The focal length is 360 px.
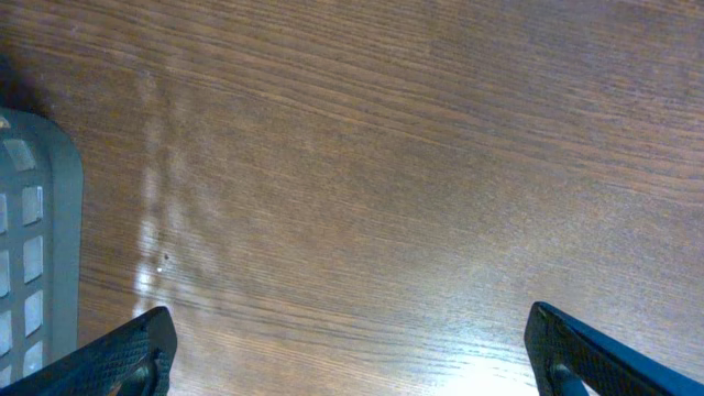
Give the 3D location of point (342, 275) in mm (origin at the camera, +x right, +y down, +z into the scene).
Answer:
(-7, 55, 258)

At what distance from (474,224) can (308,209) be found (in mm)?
114

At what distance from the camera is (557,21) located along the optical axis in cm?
21.4

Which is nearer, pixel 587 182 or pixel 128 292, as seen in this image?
pixel 587 182

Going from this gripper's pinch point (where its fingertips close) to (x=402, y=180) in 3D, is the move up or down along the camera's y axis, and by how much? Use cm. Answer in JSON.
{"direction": "up", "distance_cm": 4.6}

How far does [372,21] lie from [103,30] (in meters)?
0.175

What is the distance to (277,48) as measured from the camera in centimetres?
22.7

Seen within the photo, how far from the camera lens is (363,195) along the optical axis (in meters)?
0.244

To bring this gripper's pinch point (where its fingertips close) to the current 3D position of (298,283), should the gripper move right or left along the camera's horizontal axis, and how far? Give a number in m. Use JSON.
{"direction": "left", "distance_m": 0.038}

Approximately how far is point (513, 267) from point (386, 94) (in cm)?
14.8

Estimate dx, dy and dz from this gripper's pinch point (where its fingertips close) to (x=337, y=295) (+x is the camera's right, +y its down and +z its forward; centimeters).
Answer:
(-1.0, 3.7, 16.6)

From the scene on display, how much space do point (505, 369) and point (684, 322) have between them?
127mm

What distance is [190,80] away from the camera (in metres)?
0.234

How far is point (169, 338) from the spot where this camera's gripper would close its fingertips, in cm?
4.8

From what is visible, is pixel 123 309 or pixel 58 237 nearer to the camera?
pixel 58 237

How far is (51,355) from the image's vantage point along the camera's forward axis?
248mm

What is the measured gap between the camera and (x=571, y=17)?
0.213 meters

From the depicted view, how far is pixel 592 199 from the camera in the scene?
0.771ft

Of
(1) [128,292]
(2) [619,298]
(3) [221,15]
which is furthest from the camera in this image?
(1) [128,292]

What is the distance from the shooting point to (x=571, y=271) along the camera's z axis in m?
0.246

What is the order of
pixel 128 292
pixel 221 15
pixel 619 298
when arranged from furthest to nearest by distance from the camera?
1. pixel 128 292
2. pixel 619 298
3. pixel 221 15

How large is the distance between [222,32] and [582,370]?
0.246 meters

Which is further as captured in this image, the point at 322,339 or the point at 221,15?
the point at 322,339

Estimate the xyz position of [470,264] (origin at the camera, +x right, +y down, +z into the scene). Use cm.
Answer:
(8.2, 4.6, 25.0)

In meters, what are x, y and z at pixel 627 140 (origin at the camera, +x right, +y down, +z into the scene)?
(0.176, -0.037, 0.226)

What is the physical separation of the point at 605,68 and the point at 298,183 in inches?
8.13

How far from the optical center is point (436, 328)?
0.861 ft
